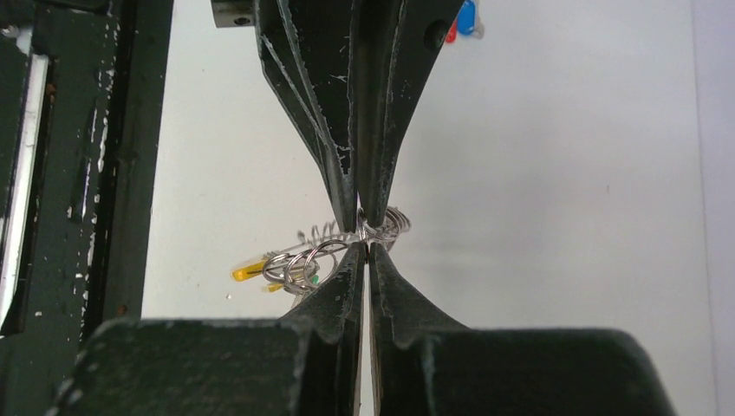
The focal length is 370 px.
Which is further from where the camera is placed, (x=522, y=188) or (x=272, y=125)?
(x=522, y=188)

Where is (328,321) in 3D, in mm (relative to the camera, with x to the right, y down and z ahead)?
(-8, 23, 75)

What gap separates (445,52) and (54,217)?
41.2 cm

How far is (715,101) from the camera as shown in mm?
526

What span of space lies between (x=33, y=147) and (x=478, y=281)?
1.415ft

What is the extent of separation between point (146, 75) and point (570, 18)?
1.676ft

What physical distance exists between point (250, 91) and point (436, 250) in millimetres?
248

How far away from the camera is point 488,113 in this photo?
0.437 m

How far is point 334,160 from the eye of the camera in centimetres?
12.7

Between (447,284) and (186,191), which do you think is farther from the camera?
(447,284)

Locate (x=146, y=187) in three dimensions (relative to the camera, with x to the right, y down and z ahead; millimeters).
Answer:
(-200, -18, 329)

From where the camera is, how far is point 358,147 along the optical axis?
0.130 metres

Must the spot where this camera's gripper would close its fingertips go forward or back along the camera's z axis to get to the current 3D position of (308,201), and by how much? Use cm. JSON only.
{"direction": "forward", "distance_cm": 21.7}

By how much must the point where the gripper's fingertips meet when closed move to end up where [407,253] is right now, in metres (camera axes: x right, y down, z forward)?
(0.041, 0.030, 0.242)

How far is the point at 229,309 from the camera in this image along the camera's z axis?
0.337 meters

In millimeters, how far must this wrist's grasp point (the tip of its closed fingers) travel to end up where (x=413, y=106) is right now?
60

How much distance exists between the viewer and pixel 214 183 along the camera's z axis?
1.125 feet

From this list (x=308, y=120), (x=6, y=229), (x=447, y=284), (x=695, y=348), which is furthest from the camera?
(x=695, y=348)

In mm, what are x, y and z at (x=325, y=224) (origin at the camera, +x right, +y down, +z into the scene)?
(-45, 16, 367)

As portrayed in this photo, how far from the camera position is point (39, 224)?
0.982 ft

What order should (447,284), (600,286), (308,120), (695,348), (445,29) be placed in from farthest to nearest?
(695,348), (600,286), (447,284), (308,120), (445,29)

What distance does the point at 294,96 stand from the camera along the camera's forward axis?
149 millimetres

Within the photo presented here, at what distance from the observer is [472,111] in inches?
16.98

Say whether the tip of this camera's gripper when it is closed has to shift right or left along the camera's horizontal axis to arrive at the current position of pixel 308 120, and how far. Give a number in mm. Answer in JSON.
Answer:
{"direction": "left", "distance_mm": 23}

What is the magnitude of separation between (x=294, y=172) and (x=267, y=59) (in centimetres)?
22.3

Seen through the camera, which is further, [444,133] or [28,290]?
[444,133]

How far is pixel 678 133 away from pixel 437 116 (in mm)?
379
